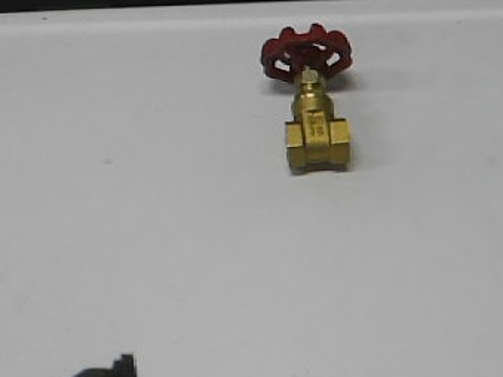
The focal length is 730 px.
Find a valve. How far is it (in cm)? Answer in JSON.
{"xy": [301, 58], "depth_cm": 40.8}
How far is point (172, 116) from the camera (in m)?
0.42
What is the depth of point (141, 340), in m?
0.35
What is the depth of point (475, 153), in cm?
42.0
